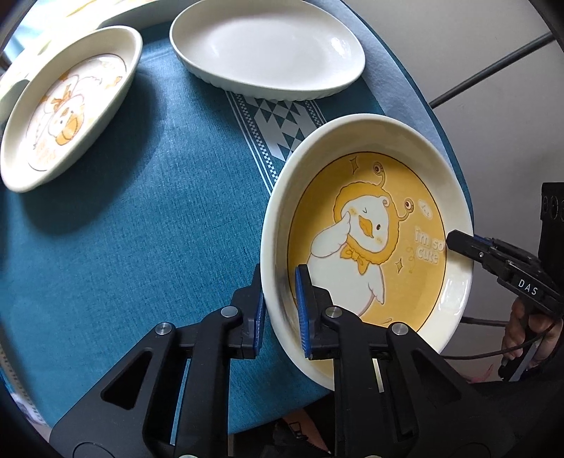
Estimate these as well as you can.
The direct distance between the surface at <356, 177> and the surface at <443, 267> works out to 11.6 centimeters.
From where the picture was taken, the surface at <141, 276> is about 10.8 centimeters away.
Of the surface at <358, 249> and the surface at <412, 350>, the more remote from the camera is the surface at <358, 249>.
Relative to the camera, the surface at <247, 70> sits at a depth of 14.1 centimeters.
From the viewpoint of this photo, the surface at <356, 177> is 14.0 centimeters away.
